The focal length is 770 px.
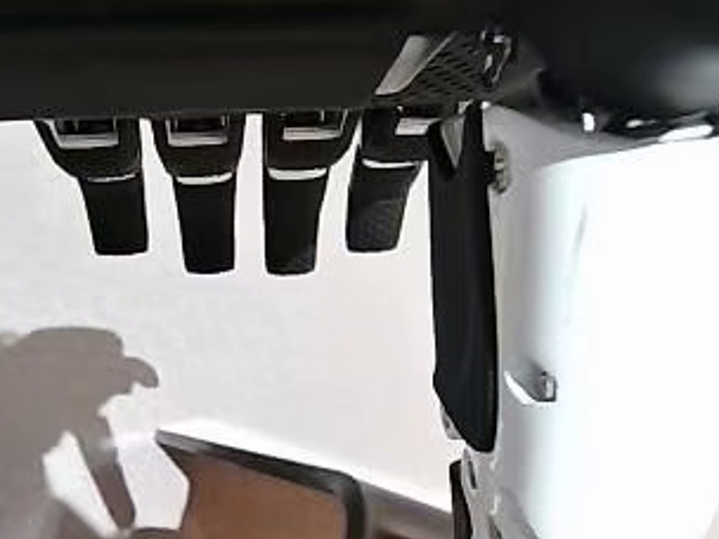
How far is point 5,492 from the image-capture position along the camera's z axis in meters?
0.52

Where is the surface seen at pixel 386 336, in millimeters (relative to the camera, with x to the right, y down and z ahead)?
(24, 62, 726)

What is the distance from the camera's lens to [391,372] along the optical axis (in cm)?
71.7

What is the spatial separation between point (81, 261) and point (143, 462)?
0.558ft

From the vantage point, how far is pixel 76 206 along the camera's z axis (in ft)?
2.00

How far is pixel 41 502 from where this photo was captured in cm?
52.7

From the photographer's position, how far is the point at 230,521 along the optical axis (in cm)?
59.3

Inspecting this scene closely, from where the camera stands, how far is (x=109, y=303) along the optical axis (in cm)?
59.9

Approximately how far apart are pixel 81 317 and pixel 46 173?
0.413 feet

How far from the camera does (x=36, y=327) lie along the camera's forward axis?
1.851ft

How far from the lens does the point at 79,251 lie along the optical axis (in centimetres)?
59.9

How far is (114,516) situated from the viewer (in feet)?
1.81

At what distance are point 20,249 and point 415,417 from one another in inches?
14.97

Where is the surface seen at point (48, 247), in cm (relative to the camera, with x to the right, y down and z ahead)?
(-25.0, -2.0, 58.8)

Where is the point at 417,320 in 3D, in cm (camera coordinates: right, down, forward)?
(5.3, 4.8, 74.8)
